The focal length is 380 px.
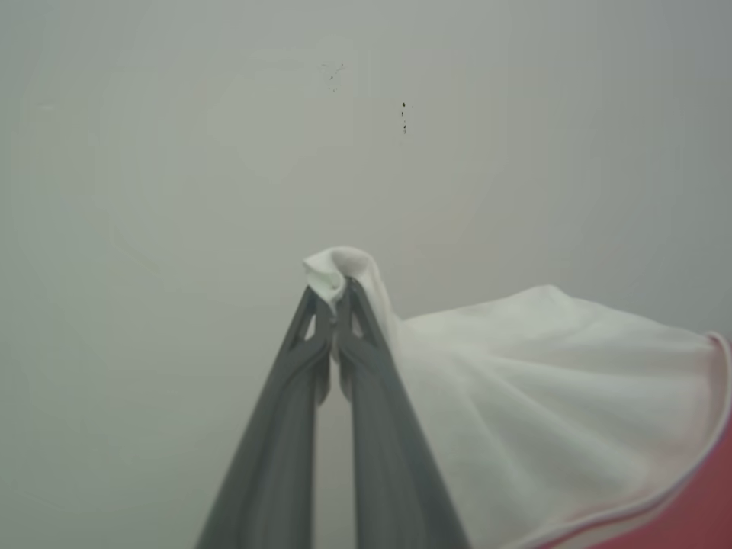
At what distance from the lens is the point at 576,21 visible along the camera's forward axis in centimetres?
51.2

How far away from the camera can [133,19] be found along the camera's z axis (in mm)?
388

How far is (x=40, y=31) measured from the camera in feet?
1.196

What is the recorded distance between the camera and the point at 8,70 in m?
0.361

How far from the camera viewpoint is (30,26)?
362 millimetres
